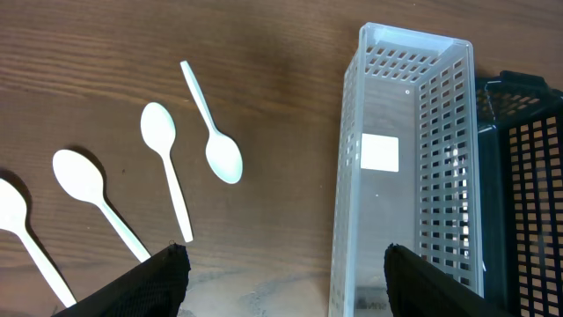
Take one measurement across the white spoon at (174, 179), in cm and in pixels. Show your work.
Physical span ~ 16.0 cm
Endpoints: (149, 104), (192, 232)
Span in pixels = sqrt((192 - 149)**2 + (232 - 104)**2) = 135 px
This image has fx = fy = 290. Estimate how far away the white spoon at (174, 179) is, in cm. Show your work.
Distance from the camera = focal length * physical span / span in pixels = 290 * 16.0 / 135 = 34.4 cm
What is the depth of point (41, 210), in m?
0.304
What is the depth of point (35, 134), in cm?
31.7
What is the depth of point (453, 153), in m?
0.309
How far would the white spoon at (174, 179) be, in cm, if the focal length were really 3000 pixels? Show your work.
Distance from the camera = focal length * physical span / span in pixels = 3000 * 16.0 / 135 = 355.6 cm
